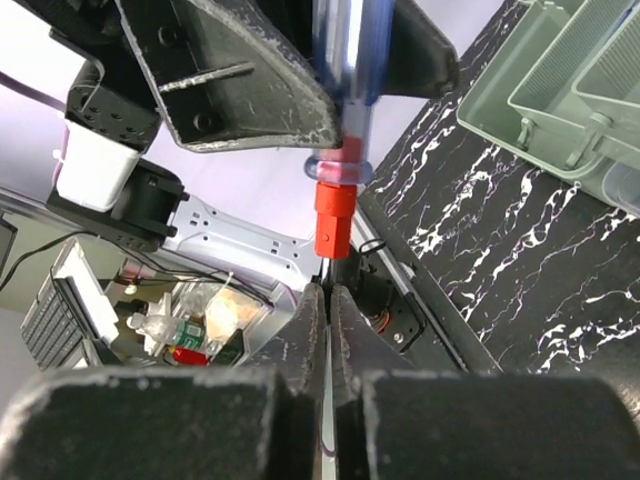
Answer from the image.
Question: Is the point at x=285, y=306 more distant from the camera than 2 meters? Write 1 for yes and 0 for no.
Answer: 0

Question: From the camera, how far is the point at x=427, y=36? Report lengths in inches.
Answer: 5 inches

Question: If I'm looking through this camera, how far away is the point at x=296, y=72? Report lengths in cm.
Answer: 11 centimeters

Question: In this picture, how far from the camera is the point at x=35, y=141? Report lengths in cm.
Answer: 74 centimeters

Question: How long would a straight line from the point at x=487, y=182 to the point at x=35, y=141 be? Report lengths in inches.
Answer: 29 inches

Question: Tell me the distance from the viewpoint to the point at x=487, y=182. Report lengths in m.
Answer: 0.60 meters

